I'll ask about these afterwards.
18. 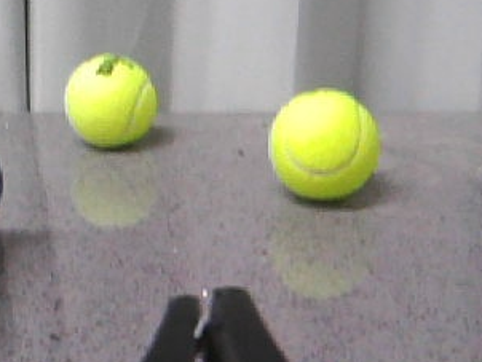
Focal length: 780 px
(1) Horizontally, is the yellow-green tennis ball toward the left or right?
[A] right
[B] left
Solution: [A]
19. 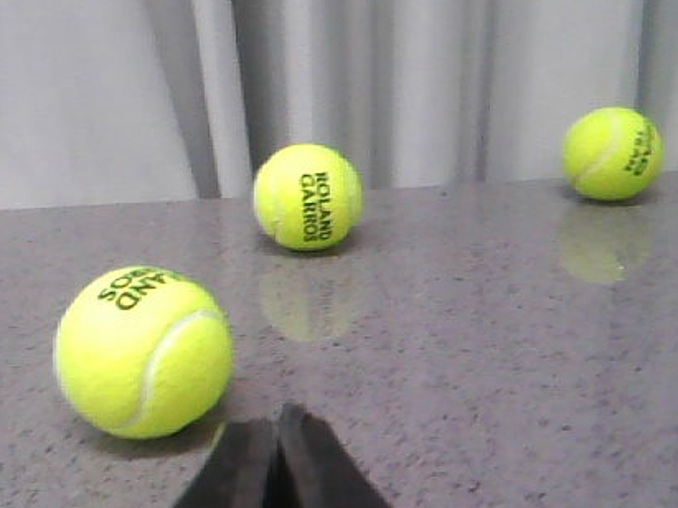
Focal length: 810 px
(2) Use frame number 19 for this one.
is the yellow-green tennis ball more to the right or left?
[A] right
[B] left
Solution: [B]
